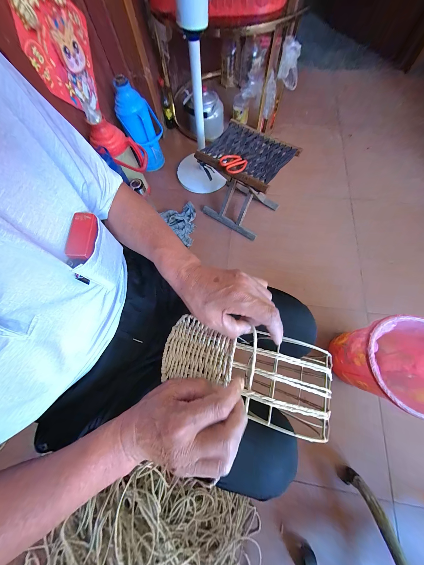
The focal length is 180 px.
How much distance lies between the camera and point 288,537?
547 millimetres

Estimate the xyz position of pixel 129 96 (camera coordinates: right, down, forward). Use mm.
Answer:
(-359, -804, 797)

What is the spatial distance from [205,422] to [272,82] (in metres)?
1.297

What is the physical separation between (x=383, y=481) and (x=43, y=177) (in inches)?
42.69

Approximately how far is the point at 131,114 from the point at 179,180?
0.332 metres

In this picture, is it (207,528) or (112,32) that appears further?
(112,32)

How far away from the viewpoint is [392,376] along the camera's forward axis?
619mm

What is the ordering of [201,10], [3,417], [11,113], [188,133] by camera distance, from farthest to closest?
[188,133] → [201,10] → [3,417] → [11,113]

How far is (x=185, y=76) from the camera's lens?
3.376 feet

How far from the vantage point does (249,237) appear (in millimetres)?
903

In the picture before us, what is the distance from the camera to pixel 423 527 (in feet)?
1.752

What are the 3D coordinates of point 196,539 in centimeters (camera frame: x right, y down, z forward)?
(-4.4, 72.7, 52.1)

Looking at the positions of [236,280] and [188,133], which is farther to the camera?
[188,133]

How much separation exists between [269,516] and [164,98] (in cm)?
184.5

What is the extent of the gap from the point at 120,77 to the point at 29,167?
932mm

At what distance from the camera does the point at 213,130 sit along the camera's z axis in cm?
104.7

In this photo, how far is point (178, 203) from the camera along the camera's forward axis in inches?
41.53

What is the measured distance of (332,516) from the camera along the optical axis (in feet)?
1.836

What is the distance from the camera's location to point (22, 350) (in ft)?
0.659

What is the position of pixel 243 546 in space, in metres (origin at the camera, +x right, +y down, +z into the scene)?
(0.093, 0.771, 0.537)

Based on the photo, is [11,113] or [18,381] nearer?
[11,113]

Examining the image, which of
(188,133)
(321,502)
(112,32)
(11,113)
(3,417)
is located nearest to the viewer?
(11,113)

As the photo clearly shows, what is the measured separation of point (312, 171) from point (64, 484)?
4.517 feet
